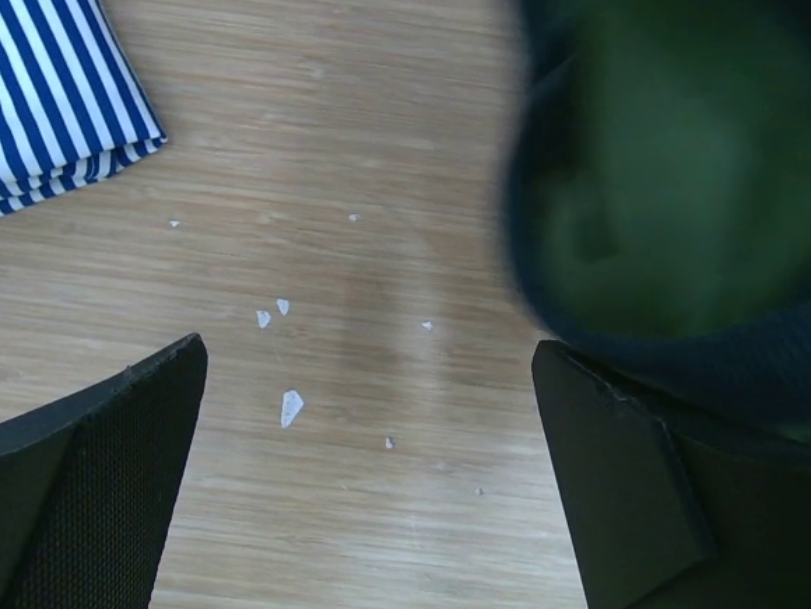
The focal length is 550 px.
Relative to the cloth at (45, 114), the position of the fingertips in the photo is lower.
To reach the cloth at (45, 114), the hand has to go left.
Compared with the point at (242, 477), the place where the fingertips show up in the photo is higher.
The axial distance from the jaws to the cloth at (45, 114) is 0.110 m.
